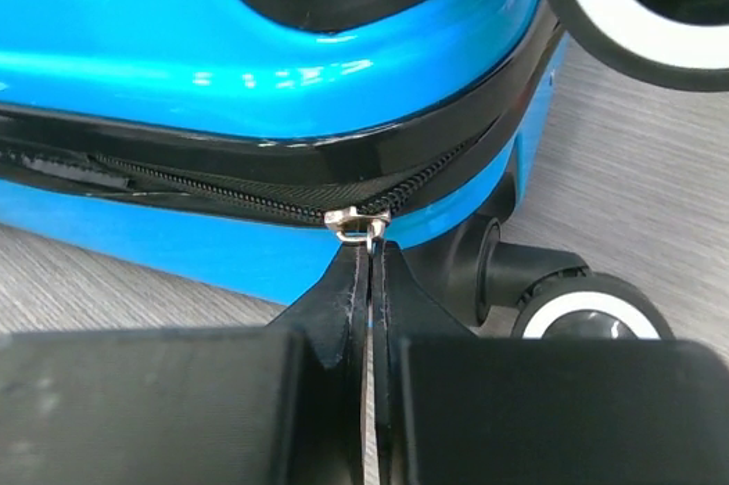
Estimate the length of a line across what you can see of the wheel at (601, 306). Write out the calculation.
Physical size ≈ 4.4 cm
Edge pixels: (520, 306), (653, 306)
Apparent size = 653 − 520 = 133 px
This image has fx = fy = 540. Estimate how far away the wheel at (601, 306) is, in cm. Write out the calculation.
Distance from the camera = focal length × physical size / apparent size = 540 × 4.4 / 133 = 17.9 cm
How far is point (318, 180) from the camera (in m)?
0.12
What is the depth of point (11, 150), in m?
0.16
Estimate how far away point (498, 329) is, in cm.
23.5
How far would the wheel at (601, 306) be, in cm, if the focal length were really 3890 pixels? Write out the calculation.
Distance from the camera = focal length × physical size / apparent size = 3890 × 4.4 / 133 = 128.7 cm
